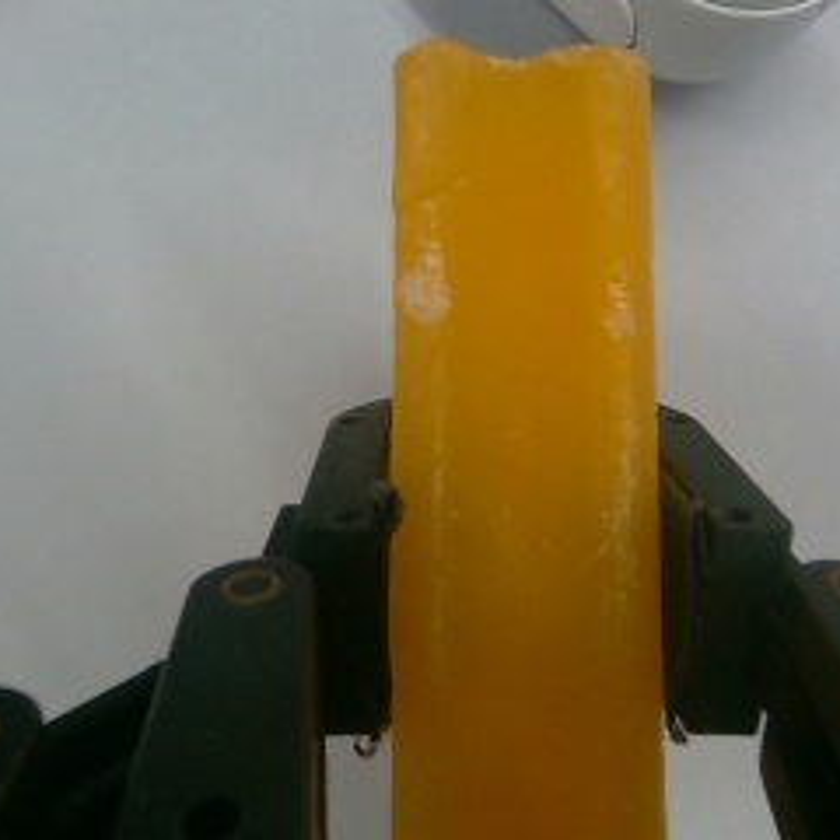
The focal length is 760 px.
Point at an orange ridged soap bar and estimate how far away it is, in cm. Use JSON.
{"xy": [523, 600], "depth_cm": 8.0}
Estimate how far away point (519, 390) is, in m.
0.082
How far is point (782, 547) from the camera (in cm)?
7.2
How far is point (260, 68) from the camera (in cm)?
23.0
